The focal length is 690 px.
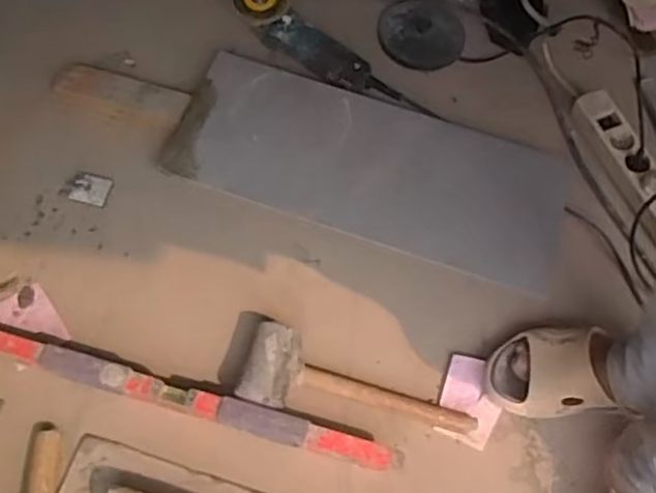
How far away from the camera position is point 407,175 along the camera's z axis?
104.4 centimetres

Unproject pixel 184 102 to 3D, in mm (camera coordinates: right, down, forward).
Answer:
(-226, -228, 1084)

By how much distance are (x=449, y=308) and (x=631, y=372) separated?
0.248m

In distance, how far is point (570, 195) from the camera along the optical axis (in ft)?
3.494

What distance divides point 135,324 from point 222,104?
35.9 centimetres

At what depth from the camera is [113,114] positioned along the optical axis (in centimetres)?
106.3

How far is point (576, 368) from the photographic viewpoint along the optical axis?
0.888m

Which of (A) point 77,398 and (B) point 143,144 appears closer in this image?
(A) point 77,398

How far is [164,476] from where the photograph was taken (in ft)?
2.807

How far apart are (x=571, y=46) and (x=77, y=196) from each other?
823 millimetres

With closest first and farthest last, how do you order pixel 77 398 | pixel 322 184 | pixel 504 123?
pixel 77 398 < pixel 322 184 < pixel 504 123

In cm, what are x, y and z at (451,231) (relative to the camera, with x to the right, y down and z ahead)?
(18.3, -2.2, 101.4)

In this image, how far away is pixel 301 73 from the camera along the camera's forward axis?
3.674 ft

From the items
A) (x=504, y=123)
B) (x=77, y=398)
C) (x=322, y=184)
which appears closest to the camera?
(x=77, y=398)

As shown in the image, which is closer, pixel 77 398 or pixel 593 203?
pixel 77 398

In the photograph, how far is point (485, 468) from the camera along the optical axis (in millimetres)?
901

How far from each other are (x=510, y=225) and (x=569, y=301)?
14.2 centimetres

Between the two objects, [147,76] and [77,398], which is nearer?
[77,398]

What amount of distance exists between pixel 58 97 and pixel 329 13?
508mm

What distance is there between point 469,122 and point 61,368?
2.333ft

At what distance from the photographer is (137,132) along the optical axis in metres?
1.067

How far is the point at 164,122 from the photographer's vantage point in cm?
107.3

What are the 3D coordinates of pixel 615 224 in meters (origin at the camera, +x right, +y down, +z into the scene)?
(0.436, -0.034, 1.041)
